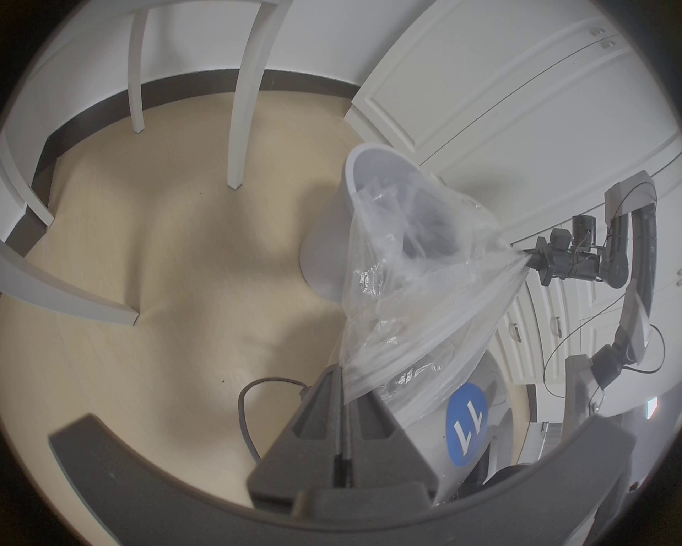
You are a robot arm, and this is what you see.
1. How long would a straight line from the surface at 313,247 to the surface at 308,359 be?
roughly 213 mm
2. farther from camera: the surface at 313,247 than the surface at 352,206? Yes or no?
yes
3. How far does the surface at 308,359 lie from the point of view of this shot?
roughly 333 mm
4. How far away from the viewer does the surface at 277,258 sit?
roughly 362 mm
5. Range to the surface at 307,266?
roughly 344 mm
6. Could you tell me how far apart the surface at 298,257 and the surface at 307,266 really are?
roughly 55 mm
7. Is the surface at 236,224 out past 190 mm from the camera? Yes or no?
yes
